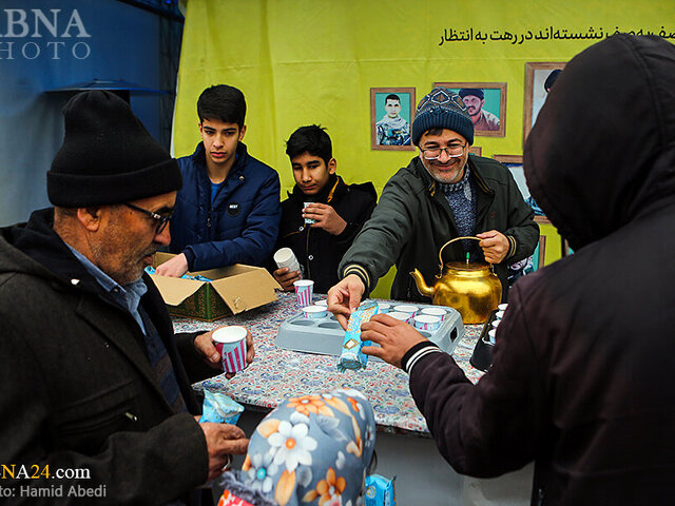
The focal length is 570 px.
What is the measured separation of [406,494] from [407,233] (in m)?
1.42

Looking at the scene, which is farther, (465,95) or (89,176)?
(465,95)

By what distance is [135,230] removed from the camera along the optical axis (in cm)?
147

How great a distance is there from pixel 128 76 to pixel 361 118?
2081mm

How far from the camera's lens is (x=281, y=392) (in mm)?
2090

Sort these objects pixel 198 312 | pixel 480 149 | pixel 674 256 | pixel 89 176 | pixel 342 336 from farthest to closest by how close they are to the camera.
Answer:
1. pixel 480 149
2. pixel 198 312
3. pixel 342 336
4. pixel 89 176
5. pixel 674 256

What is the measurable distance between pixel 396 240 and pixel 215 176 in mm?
1324

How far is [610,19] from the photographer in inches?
152

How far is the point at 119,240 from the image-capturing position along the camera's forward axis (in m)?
1.46

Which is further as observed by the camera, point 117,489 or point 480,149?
point 480,149

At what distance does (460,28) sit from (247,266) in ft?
7.85

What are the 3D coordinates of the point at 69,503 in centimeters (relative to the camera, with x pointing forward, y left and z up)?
(120, 57, -53)

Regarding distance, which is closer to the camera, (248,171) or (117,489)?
(117,489)

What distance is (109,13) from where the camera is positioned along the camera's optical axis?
15.3 feet

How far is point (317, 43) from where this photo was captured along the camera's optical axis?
4.50 metres

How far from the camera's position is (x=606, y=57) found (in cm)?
102

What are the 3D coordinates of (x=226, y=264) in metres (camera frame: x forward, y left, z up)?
(3.20, 0.63, -0.06)

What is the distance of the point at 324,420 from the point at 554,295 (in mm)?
586

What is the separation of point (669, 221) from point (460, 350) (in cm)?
154

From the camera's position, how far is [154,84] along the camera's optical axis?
5.15 meters

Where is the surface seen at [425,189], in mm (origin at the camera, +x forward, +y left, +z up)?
(3158, -491, 356)

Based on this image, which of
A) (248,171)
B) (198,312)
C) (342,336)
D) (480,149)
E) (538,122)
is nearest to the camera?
(538,122)

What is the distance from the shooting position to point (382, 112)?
4441 millimetres
